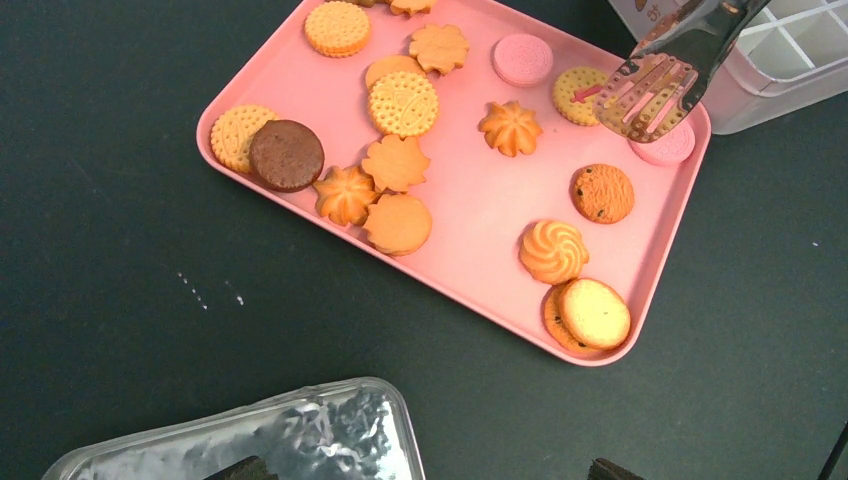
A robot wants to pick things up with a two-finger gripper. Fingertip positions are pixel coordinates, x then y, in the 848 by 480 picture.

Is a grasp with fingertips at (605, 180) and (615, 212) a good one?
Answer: No

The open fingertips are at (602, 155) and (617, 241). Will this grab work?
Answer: Yes

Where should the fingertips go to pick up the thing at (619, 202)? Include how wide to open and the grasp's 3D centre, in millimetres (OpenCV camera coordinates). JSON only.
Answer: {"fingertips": [[590, 233], [620, 166]], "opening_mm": 57, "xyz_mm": [118, -30, 289]}

